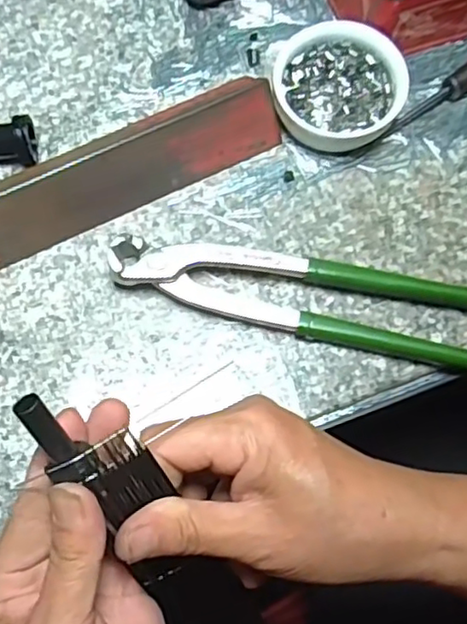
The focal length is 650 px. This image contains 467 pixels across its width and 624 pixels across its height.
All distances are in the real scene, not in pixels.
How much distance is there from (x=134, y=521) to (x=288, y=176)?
0.745 ft

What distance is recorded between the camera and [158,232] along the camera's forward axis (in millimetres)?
368

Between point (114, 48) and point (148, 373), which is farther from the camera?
point (114, 48)

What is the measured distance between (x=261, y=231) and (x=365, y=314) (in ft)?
0.242

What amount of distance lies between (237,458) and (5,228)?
0.189m

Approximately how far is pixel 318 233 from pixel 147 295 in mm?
102

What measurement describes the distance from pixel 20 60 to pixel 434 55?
0.821 ft

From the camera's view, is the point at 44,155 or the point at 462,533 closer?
the point at 462,533

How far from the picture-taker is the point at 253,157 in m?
0.390

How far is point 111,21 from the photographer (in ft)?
1.378

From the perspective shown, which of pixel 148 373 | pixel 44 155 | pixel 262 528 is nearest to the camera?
pixel 262 528

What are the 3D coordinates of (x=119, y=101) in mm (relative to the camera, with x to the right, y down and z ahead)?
(-69, -122, 398)

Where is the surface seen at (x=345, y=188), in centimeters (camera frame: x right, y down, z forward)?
(6.2, -6.8, 38.8)

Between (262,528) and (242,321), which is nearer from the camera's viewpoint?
(262,528)

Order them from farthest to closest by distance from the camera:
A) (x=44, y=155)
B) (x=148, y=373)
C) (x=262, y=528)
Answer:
(x=44, y=155), (x=148, y=373), (x=262, y=528)

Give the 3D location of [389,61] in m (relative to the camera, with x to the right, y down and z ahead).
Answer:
(0.085, -0.137, 0.391)

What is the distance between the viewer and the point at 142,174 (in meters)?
0.366

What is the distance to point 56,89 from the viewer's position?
397 mm

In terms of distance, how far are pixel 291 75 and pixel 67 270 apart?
0.555 feet

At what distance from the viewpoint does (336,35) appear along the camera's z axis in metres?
0.397

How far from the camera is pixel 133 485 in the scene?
0.767ft

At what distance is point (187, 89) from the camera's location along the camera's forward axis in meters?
0.405

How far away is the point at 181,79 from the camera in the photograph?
15.98 inches
